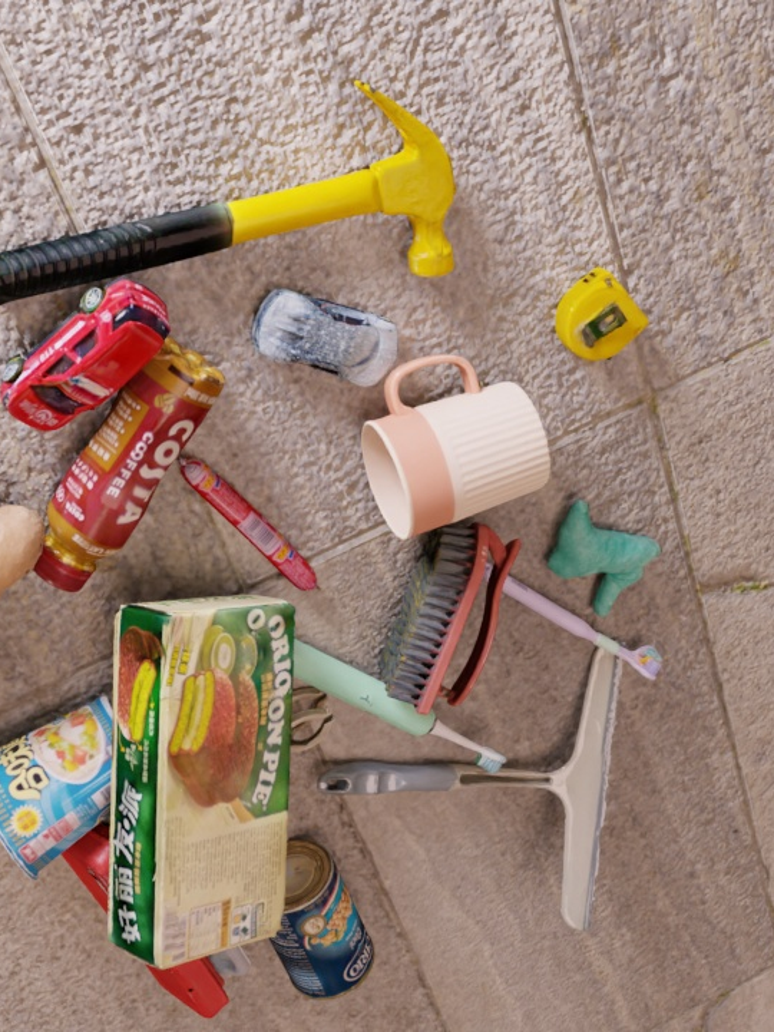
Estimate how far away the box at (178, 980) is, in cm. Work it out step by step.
Endpoints: (80, 838), (217, 1014)
True size: about 17.1 cm
Size in pixels = sqrt((217 - 80)^2 + (1014 - 838)^2) = 223 px
Focal length: about 1320 px
Distance = focal length * true size / size in pixels = 1320 * 17.1 / 223 = 101.2 cm
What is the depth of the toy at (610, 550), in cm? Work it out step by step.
Endpoints: (562, 517), (640, 578)
True size: about 7.6 cm
Size in pixels = sqrt((640 - 562)^2 + (578 - 517)^2) = 99 px
Distance = focal length * true size / size in pixels = 1320 * 7.6 / 99 = 101.3 cm
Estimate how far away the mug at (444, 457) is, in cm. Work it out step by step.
Endpoints: (366, 475), (538, 411)
True size: about 12.5 cm
Size in pixels = sqrt((538 - 366)^2 + (475 - 411)^2) = 184 px
Distance = focal length * true size / size in pixels = 1320 * 12.5 / 184 = 89.7 cm
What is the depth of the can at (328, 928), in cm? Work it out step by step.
Endpoints: (288, 840), (355, 985)
True size: about 12.9 cm
Size in pixels = sqrt((355 - 288)^2 + (985 - 840)^2) = 160 px
Distance = focal length * true size / size in pixels = 1320 * 12.9 / 160 = 106.4 cm
